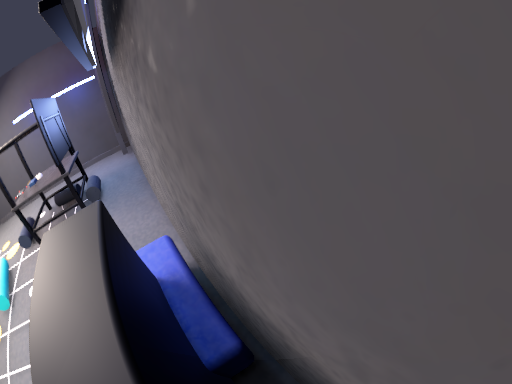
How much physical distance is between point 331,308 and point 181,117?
0.267 meters

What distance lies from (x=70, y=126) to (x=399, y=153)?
19.078 ft

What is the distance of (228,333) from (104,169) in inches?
170.46

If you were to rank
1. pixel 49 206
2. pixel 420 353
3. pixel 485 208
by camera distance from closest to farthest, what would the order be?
pixel 485 208 < pixel 420 353 < pixel 49 206

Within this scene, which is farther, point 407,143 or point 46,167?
point 46,167

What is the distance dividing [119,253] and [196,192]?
50.4cm

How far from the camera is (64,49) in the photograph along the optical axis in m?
2.621

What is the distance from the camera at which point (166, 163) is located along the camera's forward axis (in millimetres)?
512

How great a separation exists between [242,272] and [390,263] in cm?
31.4

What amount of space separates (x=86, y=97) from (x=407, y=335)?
5.771 meters

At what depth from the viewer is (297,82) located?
0.088m

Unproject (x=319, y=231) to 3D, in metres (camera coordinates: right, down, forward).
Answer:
(0.040, 0.025, 0.128)

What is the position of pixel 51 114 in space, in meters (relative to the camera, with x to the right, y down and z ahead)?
(-3.008, -1.140, 1.967)

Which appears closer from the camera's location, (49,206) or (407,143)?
(407,143)

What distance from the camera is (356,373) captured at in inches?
7.15

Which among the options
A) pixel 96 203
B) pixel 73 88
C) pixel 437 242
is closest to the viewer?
pixel 437 242

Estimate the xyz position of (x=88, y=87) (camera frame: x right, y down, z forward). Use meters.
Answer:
(-3.870, -2.414, 3.455)

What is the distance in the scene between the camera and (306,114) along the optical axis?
0.094 meters

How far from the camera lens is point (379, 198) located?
8.2cm

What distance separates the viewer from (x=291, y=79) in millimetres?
90

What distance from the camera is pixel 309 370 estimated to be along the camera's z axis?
0.392m

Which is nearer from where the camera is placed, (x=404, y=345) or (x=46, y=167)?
(x=404, y=345)

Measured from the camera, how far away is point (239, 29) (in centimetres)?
9.7
